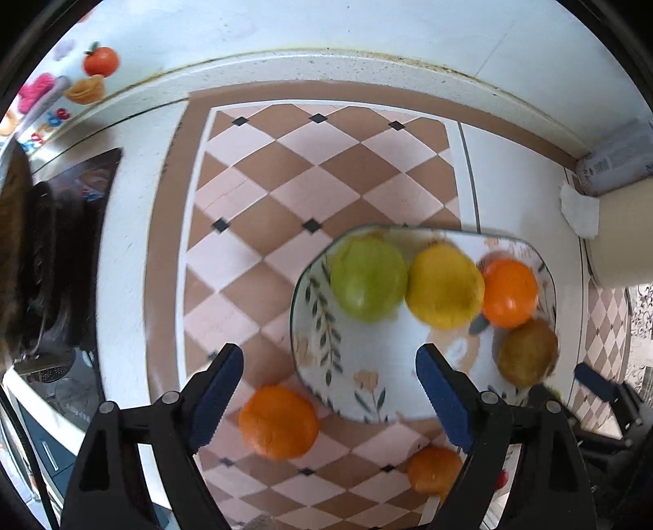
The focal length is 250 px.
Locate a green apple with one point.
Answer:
(367, 279)

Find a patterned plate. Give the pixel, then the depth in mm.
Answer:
(351,375), 195 mm

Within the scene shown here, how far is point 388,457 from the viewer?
0.655 ft

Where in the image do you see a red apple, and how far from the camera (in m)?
[529,353], 0.152 m

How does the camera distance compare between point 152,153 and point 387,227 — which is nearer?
point 387,227

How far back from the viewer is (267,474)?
0.193 m

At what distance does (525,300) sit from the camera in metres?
0.160

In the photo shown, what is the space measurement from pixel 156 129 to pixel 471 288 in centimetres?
36.7

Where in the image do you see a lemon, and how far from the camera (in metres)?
(445, 285), 0.149 metres

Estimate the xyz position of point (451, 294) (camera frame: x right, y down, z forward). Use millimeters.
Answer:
(79, 12, 148)

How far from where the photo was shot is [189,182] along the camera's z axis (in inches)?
8.29

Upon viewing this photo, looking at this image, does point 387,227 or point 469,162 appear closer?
point 387,227

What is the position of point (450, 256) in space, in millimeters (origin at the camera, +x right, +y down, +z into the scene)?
(82, -14, 155)

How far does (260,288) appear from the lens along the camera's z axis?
20.7 centimetres

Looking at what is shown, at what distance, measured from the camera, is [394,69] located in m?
0.197

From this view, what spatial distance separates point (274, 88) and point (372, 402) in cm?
33.3

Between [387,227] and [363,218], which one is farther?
[363,218]

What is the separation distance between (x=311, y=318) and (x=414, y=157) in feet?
0.607

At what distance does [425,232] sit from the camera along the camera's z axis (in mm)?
188

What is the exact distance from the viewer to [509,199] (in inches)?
8.88

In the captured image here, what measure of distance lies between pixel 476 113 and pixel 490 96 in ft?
0.110
